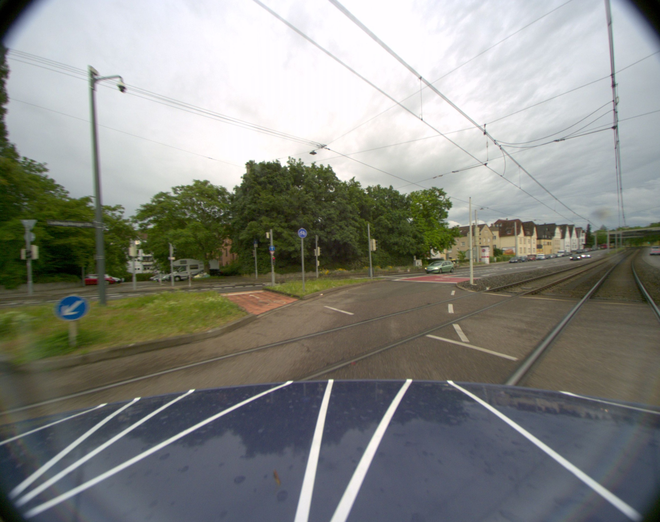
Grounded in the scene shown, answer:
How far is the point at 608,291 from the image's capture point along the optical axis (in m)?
11.1

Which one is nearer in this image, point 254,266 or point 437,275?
point 437,275

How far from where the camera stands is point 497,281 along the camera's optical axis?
49.3 ft

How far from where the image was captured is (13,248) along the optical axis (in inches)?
573

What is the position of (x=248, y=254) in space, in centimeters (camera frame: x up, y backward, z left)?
(98, -2401, 855)

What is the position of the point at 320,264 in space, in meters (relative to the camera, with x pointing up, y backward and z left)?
(-0.11, -23.45, 1.13)

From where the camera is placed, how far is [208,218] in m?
29.0

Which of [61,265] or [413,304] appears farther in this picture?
[61,265]

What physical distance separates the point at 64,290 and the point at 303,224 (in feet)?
61.0

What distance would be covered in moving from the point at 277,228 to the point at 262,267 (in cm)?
513

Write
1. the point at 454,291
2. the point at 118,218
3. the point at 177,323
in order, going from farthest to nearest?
the point at 118,218 > the point at 454,291 > the point at 177,323

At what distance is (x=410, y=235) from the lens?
33.6 m

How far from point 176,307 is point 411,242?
3278cm

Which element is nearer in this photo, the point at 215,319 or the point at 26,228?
the point at 215,319

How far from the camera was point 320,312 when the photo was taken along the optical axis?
7565 millimetres

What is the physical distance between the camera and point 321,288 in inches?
484

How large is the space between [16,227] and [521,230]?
4137 inches

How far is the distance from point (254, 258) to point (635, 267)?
39.9m

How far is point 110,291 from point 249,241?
11.1m

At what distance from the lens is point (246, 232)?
21.8 m

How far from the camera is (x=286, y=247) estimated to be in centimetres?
2167

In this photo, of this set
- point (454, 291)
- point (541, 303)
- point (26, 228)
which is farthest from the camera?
point (26, 228)

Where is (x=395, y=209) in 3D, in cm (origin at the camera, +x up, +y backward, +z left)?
(823, -3546, -978)
